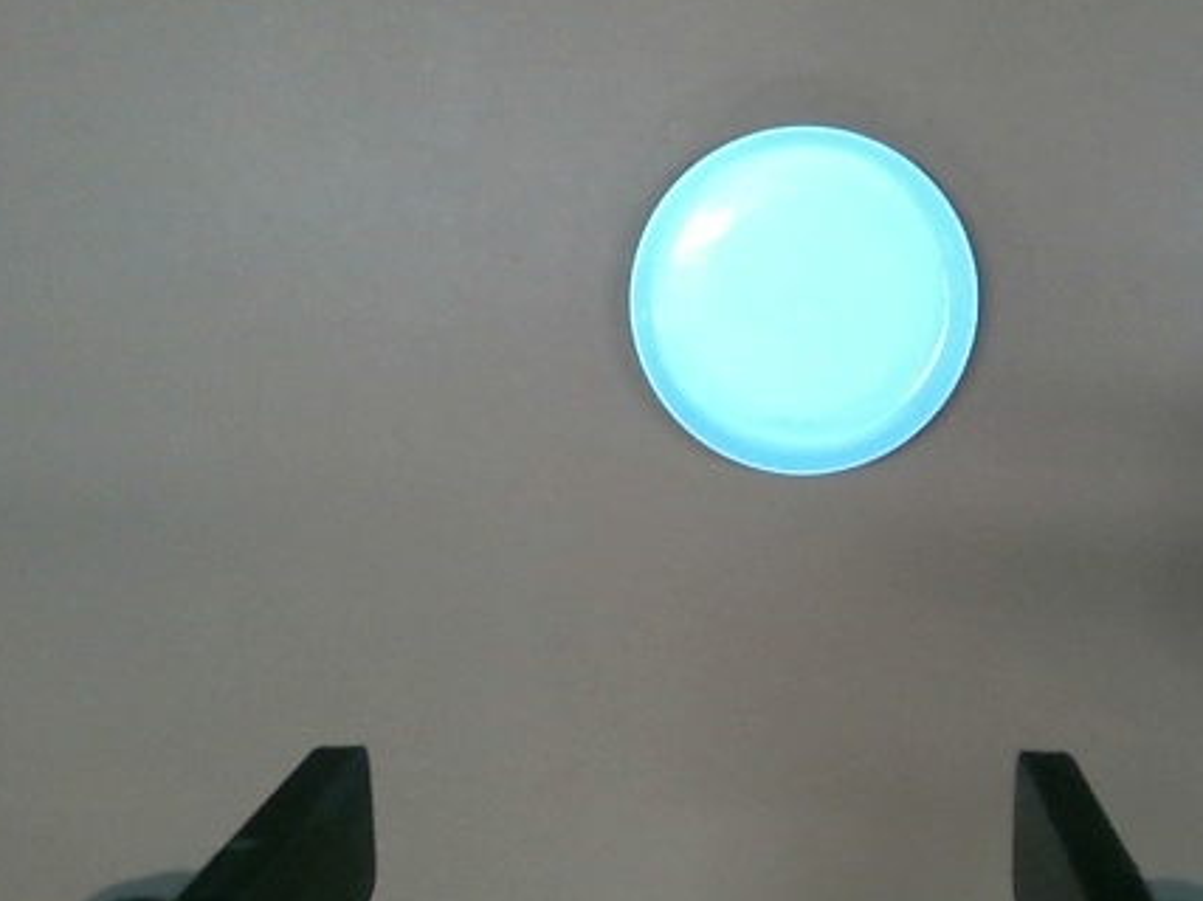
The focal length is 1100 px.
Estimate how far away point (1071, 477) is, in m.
0.606
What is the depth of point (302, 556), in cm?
63.5
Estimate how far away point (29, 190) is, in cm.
62.1
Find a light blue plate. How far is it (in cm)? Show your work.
Position in the image: (804, 274)
Opposite edges: (804, 128), (804, 474)
Size in the image = 474 - 128 = 346 px
Physical size ≈ 18.6 cm
Distance = focal length · physical size / size in the image = 1100 · 18.6 / 346 = 59.1 cm
